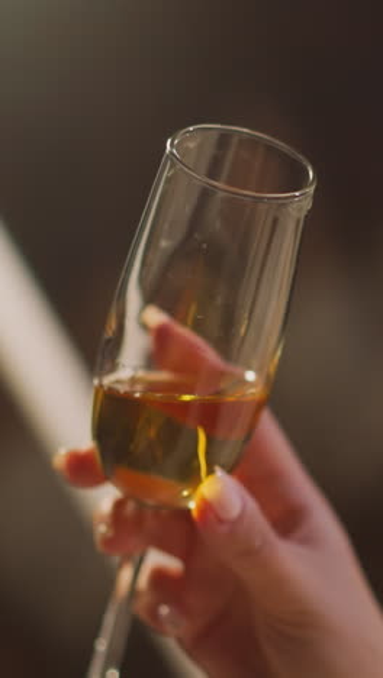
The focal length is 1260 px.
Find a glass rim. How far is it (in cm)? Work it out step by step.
Location: (238, 190)
Edge pixels: (167, 141), (315, 184)
Apparent size = √((315 - 167)² + (184 - 141)²) = 154 px
Actual size ≈ 5.1 cm
Distance = focal length · actual size / apparent size = 1260 · 5.1 / 154 = 41.7 cm
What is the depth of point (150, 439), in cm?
41.9
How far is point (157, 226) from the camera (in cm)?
42.1
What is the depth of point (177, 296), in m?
0.42
